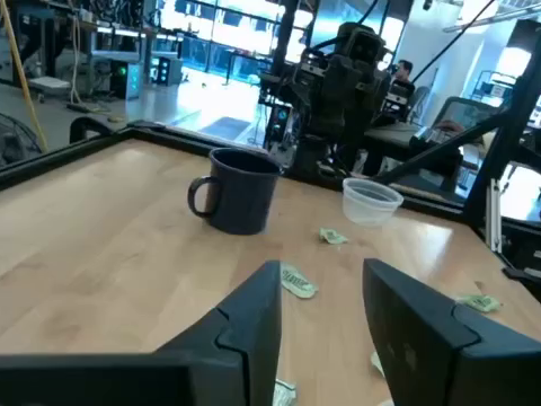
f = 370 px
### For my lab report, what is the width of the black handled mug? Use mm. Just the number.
102

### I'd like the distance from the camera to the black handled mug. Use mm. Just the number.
469

